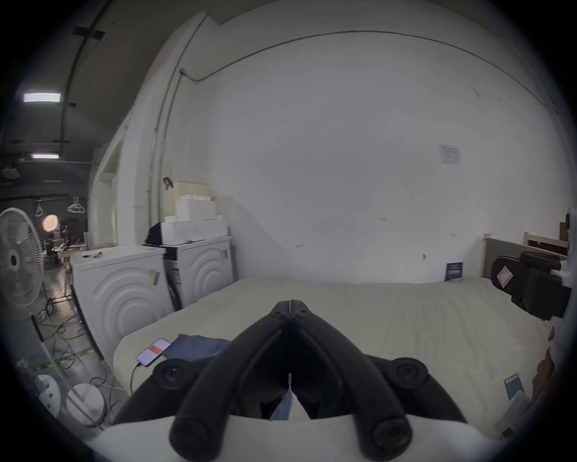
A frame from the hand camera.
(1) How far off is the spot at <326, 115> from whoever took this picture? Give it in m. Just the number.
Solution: 1.186
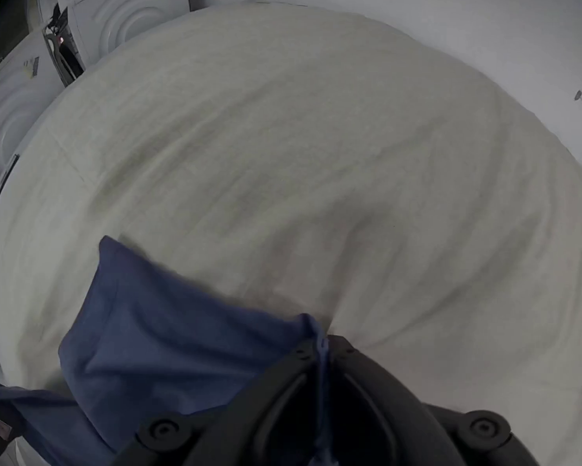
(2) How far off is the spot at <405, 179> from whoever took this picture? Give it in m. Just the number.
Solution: 0.142
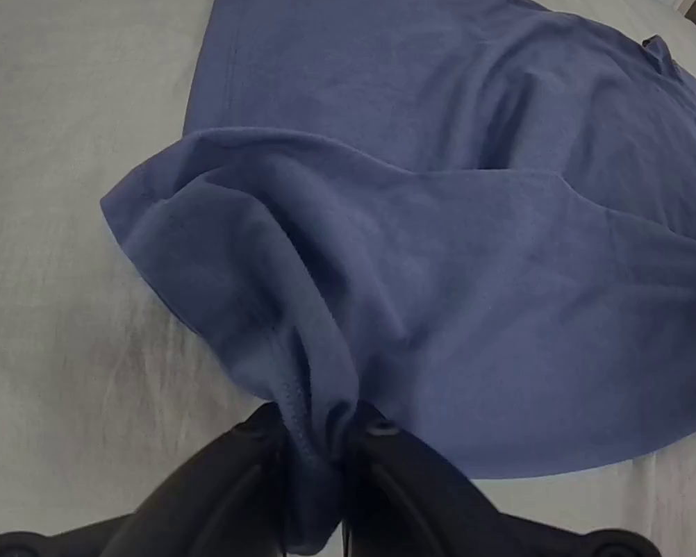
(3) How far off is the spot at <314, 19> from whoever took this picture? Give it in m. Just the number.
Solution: 0.200
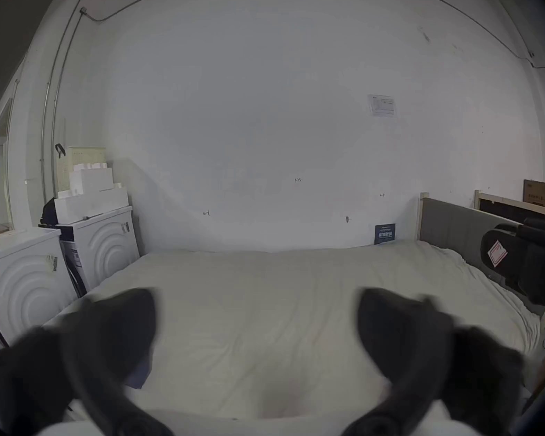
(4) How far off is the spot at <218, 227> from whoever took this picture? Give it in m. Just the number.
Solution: 1.357
